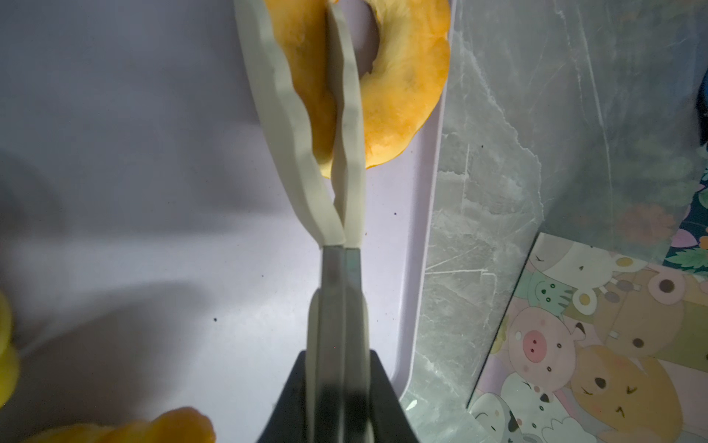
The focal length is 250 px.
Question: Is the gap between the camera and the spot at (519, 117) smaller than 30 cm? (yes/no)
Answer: yes

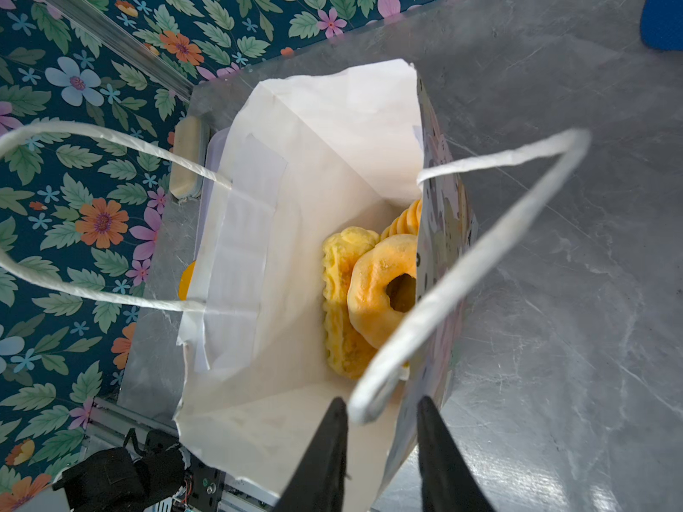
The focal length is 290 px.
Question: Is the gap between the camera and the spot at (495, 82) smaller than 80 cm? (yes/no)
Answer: yes

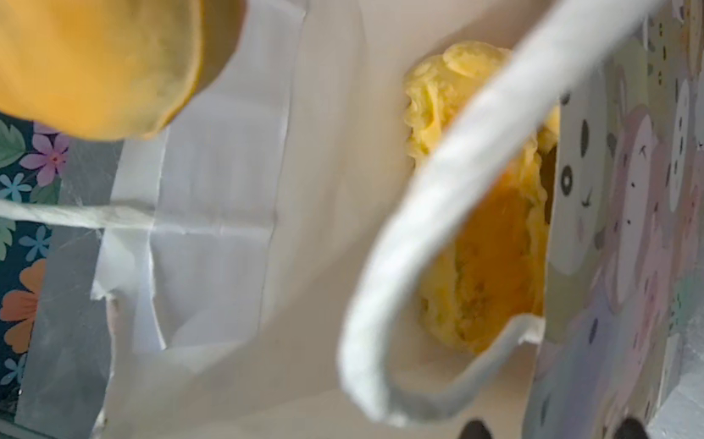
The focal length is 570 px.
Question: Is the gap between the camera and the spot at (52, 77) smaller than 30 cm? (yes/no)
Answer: yes

